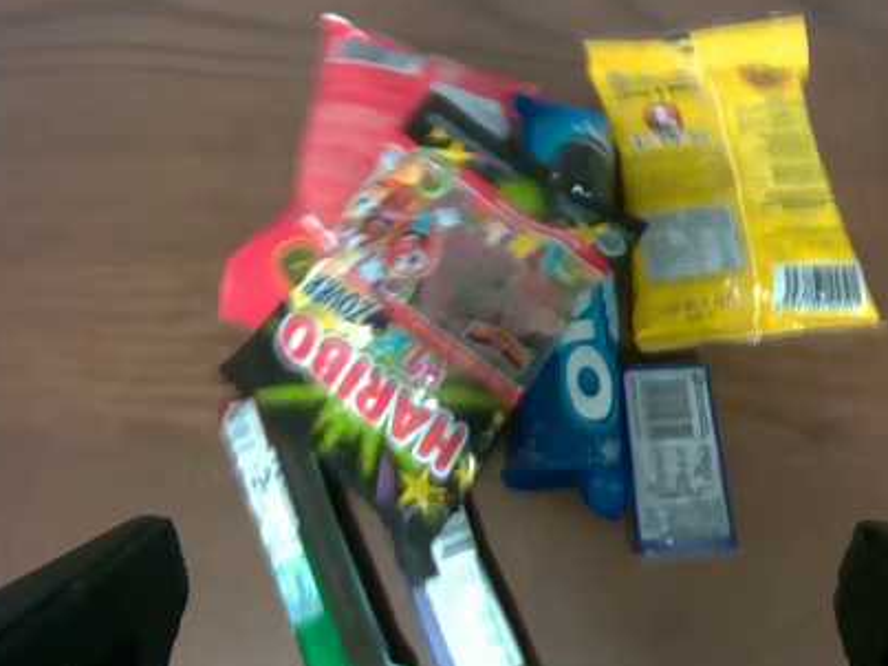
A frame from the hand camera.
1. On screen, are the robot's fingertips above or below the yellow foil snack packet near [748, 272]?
below
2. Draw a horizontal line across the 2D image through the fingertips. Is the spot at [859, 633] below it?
yes
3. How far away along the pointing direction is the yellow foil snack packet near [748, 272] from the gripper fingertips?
8.7 in
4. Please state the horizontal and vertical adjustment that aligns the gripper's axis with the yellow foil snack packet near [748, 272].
4.2 in to the right, 2.2 in down
